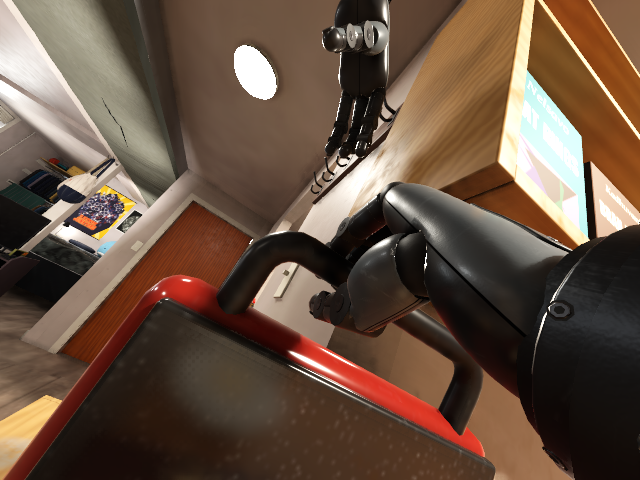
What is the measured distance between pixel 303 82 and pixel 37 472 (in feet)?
5.508

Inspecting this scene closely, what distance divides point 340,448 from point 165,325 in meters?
0.125

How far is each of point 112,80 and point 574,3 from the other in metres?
2.684

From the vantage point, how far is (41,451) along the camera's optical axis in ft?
0.343

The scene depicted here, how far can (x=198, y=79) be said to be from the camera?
5.726ft

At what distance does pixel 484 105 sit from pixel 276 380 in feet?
0.818

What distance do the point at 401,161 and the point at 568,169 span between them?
19.6 centimetres

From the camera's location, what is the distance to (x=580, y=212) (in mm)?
254

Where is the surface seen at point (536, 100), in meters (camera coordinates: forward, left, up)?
(0.278, -0.262, 0.169)

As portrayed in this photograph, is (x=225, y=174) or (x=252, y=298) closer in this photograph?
(x=252, y=298)

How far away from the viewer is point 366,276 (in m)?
0.093

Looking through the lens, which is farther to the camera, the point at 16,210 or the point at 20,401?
the point at 16,210

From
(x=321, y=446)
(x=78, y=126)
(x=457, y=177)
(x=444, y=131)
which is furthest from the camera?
(x=78, y=126)

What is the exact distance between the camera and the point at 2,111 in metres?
4.339

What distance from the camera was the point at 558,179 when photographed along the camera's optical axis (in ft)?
0.820

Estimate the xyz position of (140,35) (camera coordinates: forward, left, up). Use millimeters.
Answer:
(1430, 1117, 1273)

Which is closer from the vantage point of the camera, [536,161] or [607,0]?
[536,161]

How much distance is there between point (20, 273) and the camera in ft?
8.626

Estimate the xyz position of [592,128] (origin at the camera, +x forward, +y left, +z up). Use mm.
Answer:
(350, -415, 170)

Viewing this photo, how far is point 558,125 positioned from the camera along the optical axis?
0.953 feet

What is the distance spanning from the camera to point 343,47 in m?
0.219

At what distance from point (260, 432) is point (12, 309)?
436.3 cm

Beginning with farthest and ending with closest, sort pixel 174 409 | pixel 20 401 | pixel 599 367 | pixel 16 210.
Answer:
pixel 16 210 → pixel 20 401 → pixel 174 409 → pixel 599 367
